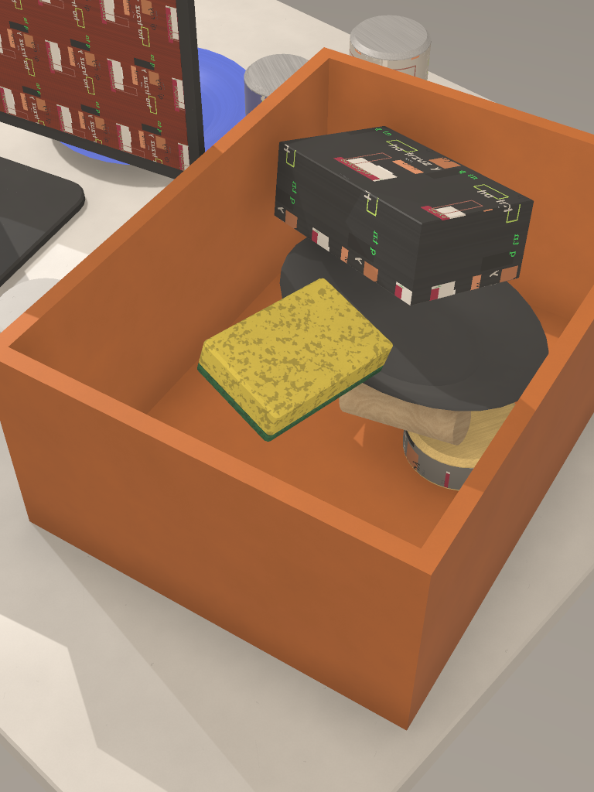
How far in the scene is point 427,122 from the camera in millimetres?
882

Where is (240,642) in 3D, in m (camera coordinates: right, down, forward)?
(-0.036, 0.159, 0.735)

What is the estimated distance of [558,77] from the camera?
98.15 inches

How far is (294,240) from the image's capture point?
3.189 ft

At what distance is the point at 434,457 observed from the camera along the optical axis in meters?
0.80

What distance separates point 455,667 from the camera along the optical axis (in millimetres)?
722

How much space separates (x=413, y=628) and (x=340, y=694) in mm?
122

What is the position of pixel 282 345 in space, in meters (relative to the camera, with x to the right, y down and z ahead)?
(-0.009, -0.032, 0.716)

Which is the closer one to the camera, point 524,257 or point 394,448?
point 394,448

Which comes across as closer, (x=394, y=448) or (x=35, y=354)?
(x=35, y=354)

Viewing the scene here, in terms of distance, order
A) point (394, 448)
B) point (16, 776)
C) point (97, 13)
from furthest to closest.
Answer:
point (16, 776)
point (394, 448)
point (97, 13)

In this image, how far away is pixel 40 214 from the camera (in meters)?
1.01

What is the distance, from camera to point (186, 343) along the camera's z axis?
87.3 cm

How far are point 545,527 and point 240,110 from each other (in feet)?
1.78

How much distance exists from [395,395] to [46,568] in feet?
0.87

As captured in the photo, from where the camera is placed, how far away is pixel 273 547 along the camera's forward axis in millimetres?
637

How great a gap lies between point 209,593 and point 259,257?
317 mm
